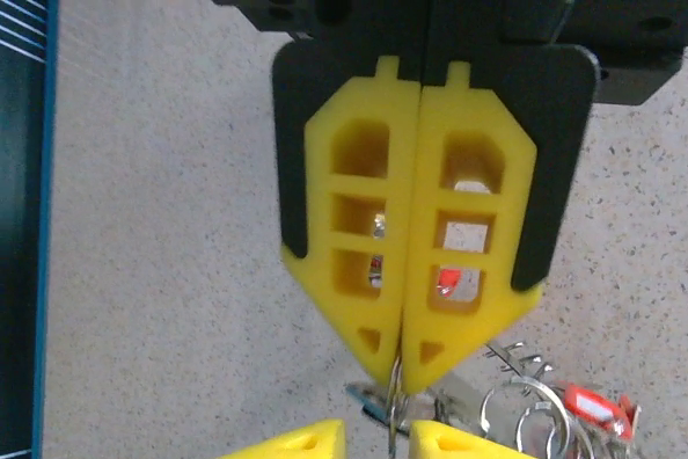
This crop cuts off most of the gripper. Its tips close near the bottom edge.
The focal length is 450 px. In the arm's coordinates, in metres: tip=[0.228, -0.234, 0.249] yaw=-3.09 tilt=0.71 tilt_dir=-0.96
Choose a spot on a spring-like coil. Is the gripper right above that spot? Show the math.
Spring-like coil: pixel (593, 449)
Spot straight below the gripper: (522, 363)
Offset right in the image ≈ 0.041 m
Offset up in the image ≈ -0.050 m
Image right, in the arm's axes = (cos(yaw), sin(yaw)) = (cos(-3.09), sin(-3.09)) = (-0.999, -0.052)
Image up, in the arm's axes = (-sin(yaw), cos(yaw)) = (0.052, -0.999)
Move = offset right * image right + offset up * image up = 0.041 * (-0.999, -0.052) + (-0.050) * (0.052, -0.999) = (-0.044, 0.048) m
Target = tip + move = (0.228, -0.234) + (-0.044, 0.048) = (0.184, -0.186) m
Length of the move = sqrt((-0.044)^2 + 0.048^2) = 0.065 m
Lined up (within 0.02 m)? 0.065 >= 0.02, so no
